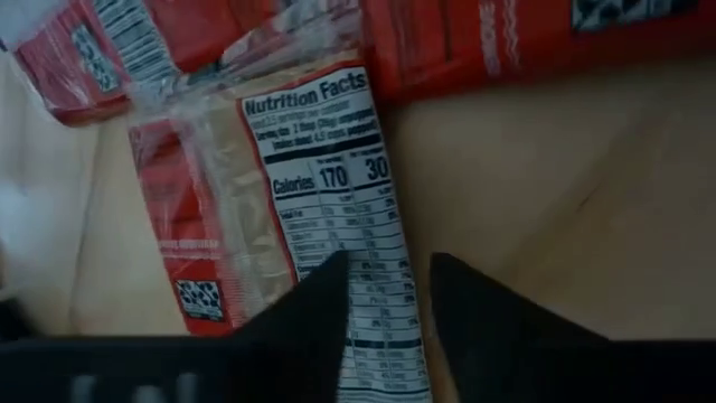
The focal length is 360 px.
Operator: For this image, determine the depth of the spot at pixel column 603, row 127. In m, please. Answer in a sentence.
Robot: The distance between the lens and the spot at pixel column 603, row 127 is 0.094 meters.
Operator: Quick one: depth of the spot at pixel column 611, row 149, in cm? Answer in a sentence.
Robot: From the lens, the spot at pixel column 611, row 149 is about 9.4 centimeters away.
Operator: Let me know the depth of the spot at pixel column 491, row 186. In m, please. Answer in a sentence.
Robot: The camera sees the spot at pixel column 491, row 186 at a depth of 0.109 meters.
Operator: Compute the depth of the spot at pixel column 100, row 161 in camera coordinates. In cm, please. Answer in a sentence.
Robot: From where the picture was taken, the spot at pixel column 100, row 161 is about 19.0 centimeters away.
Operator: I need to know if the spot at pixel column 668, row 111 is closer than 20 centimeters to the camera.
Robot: Yes.
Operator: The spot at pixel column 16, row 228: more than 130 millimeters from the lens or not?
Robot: Yes.
